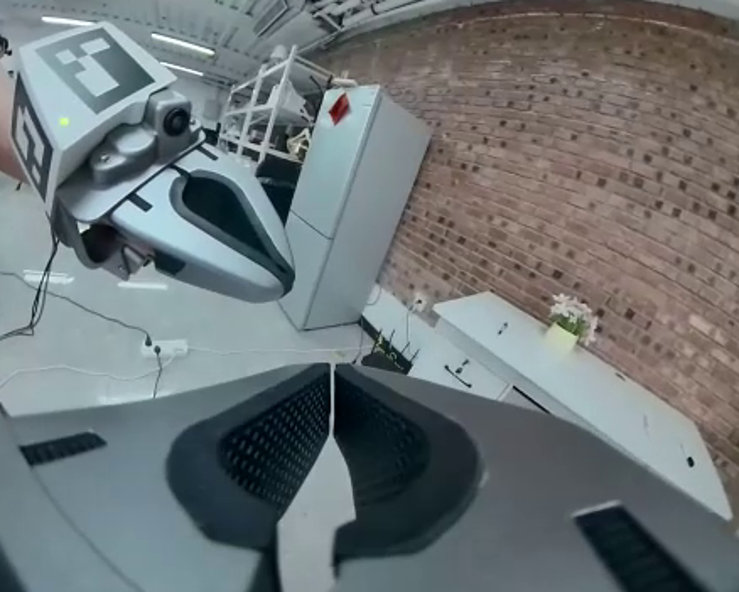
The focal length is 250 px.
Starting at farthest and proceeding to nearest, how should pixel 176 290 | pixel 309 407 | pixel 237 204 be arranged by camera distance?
pixel 176 290
pixel 237 204
pixel 309 407

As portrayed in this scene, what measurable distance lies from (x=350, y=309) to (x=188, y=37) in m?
5.92

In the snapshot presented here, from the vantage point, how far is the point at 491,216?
1.34 meters

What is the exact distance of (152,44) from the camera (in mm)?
2257

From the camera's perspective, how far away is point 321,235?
144.8cm

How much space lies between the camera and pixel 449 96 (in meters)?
1.38

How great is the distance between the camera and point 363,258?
169.1cm

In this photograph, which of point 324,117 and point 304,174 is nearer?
point 324,117

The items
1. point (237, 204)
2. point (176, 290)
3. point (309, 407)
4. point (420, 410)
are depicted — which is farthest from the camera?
point (176, 290)

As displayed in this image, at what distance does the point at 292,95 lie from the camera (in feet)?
6.06

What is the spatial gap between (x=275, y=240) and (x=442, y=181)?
164.0 centimetres

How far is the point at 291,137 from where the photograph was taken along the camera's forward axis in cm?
224.2

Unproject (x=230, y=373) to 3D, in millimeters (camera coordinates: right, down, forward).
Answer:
(-685, 418, 1188)

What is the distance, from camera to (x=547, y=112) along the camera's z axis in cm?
101.3

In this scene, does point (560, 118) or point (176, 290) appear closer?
point (560, 118)

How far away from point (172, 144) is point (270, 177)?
2.36m

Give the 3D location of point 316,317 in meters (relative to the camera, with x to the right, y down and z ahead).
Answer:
(-0.355, 0.154, 1.723)

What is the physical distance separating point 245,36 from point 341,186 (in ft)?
14.78

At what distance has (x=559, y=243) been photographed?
1120 mm

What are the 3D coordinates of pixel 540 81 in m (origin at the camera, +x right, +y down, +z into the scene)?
(1.009, -1.107, 0.982)

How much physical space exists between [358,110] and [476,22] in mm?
1199

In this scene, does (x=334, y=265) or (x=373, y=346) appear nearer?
(x=334, y=265)

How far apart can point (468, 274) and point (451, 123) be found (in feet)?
3.23
